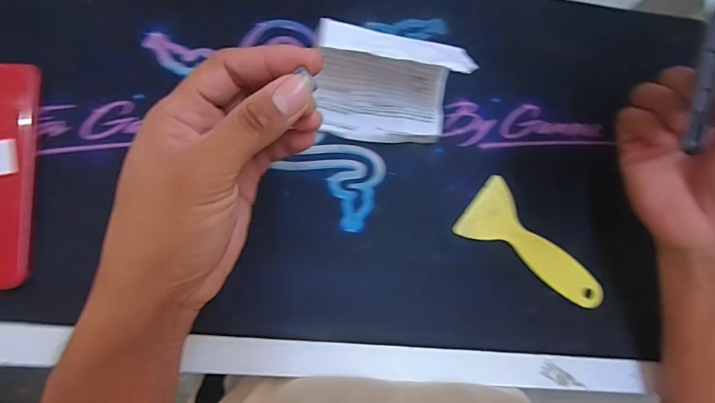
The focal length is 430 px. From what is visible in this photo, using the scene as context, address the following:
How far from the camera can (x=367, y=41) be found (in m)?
0.284

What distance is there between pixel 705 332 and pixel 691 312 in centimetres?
1.5

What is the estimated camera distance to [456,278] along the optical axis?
1.088ft

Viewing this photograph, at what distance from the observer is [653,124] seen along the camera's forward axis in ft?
0.994

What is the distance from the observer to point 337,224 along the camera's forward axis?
1.071 feet

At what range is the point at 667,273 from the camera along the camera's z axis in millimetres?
303

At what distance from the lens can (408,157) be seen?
33.9 centimetres

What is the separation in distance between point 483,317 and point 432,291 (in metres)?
0.043

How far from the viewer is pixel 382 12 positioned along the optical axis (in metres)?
0.374

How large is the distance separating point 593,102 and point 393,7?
0.616 feet

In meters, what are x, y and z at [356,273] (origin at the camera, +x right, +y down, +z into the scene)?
(-0.001, 0.054, 0.324)

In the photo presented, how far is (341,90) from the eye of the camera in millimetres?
334

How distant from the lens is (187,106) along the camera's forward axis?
0.214 m

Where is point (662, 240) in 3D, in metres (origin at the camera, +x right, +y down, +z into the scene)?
(0.211, 0.027, 0.299)

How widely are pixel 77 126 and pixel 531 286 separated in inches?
13.97

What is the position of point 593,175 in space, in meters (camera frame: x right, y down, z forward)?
(0.193, -0.021, 0.353)

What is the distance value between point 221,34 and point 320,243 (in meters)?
0.180

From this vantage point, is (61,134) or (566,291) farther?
(566,291)

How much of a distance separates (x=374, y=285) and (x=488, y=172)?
0.127 m
